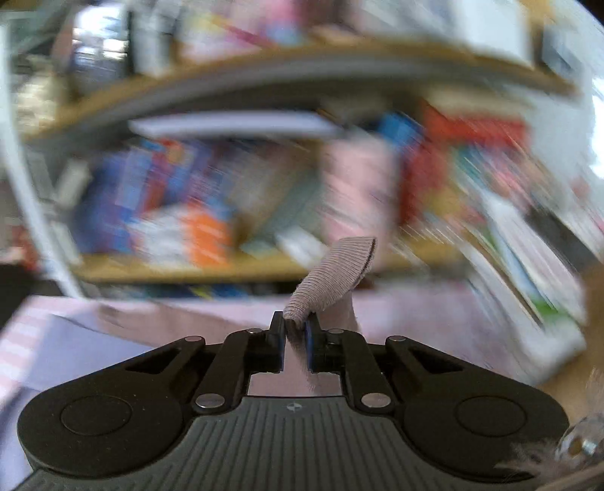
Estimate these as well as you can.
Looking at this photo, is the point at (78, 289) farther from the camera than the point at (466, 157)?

Yes

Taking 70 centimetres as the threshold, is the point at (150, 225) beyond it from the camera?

No

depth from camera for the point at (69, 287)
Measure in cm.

43.5

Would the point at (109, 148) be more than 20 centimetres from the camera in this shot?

Yes

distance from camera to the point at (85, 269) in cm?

45.0

